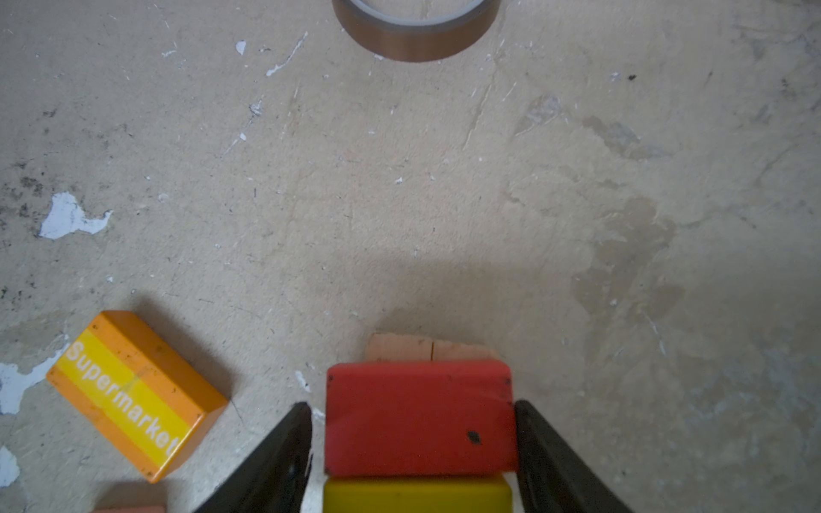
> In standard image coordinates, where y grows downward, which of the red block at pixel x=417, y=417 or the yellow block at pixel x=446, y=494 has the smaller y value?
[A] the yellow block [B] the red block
B
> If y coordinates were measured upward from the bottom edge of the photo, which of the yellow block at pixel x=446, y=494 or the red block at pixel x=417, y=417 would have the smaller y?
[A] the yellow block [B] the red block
A
